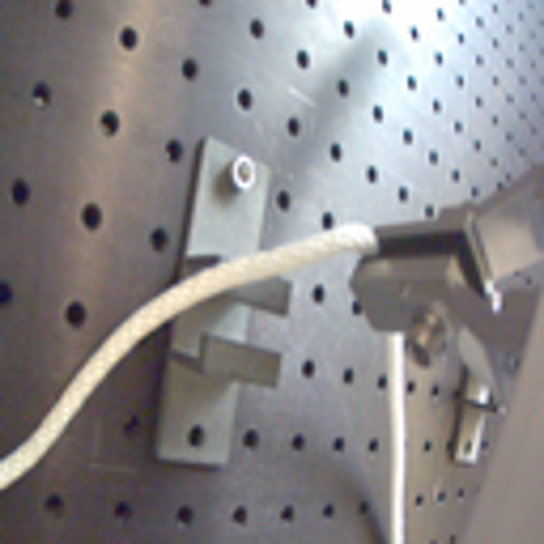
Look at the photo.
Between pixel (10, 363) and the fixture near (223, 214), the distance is 8.3 centimetres.
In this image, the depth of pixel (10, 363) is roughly 12.0 centimetres.
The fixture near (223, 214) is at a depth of 16.0 centimetres.
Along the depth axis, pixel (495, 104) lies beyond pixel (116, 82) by 15.6 centimetres.
